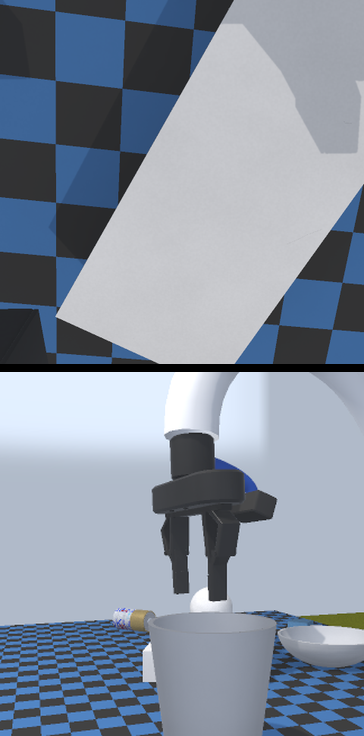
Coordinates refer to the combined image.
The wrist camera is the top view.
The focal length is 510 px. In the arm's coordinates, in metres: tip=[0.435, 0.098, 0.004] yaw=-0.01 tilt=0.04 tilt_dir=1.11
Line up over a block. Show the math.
Block: at (249, 175)
Where the gripper would land: (239, 224)
Error right in the image ≈ 0.003 m
Error up in the image ≈ 0.014 m
Image right, in the arm's axes = (cos(yaw), sin(yaw)) = (cos(-0.01), sin(-0.01)) = (1.000, -0.010)
Image up, in the arm's axes = (-sin(yaw), cos(yaw)) = (0.010, 1.000)
Move = error right × image right + error up × image up = 0.003 × (1.000, -0.010) + 0.014 × (0.010, 1.000) = (0.003, 0.014) m
Target = tip + move = (0.435, 0.098) + (0.003, 0.014) = (0.438, 0.112) m
Length of the move = √(0.003² + 0.014²) = 0.014 m
Lined up before moving (within 0.02 m)? 0.014 < 0.02, so yes
